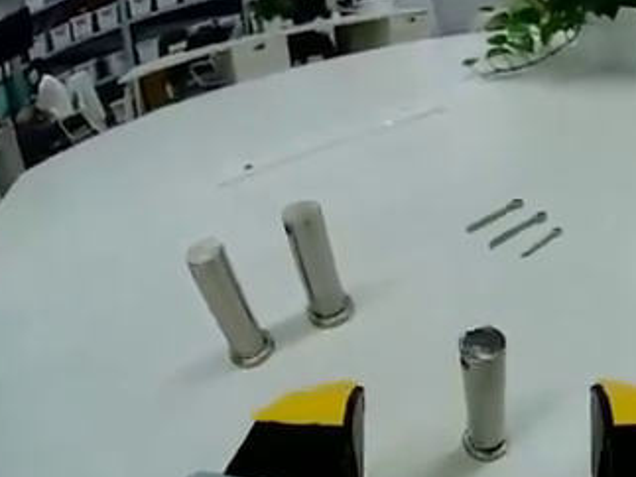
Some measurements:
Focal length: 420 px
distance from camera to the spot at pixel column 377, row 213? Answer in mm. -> 306 mm
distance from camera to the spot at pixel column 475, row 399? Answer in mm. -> 118 mm
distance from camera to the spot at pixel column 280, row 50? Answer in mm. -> 2631 mm
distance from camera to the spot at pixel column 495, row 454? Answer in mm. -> 134 mm
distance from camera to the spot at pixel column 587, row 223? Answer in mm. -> 233 mm
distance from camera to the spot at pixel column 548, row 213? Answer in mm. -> 255 mm
